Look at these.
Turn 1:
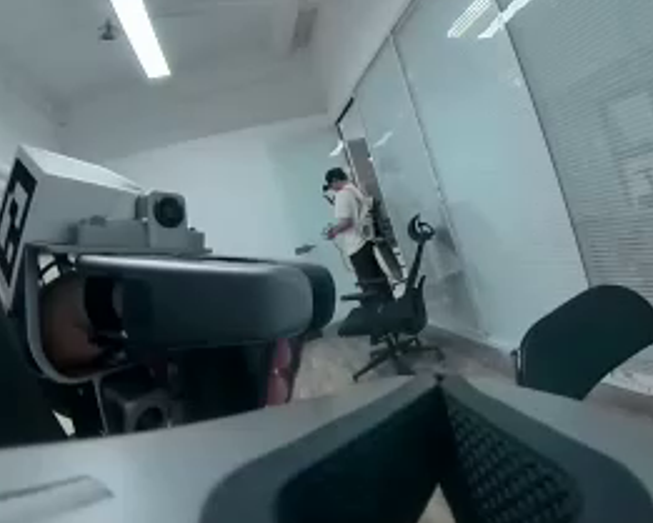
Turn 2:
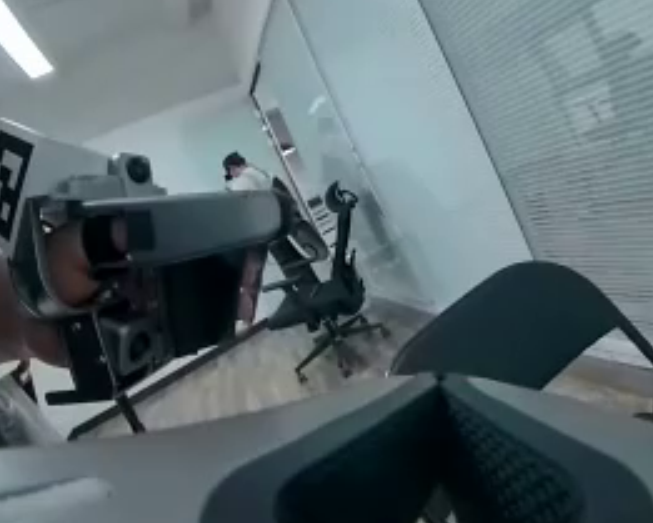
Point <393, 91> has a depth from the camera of 5.4 ft.
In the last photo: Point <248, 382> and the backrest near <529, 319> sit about 10.1 ft from each other.
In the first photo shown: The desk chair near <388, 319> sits 9.0 ft from the camera.
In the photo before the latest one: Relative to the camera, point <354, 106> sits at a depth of 12.6 ft.
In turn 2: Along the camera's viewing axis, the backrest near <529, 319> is 1.8 ft out.
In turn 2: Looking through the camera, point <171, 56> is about 13.3 ft away.
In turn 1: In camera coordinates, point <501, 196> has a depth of 6.4 ft.
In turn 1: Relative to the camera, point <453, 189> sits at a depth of 7.9 ft.
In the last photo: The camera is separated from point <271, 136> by 13.5 ft.
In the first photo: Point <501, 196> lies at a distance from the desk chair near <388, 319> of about 4.1 ft.
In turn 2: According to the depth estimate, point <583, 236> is 3.6 ft from the camera.
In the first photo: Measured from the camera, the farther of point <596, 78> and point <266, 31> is point <266, 31>.
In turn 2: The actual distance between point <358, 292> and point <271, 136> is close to 7.6 ft.
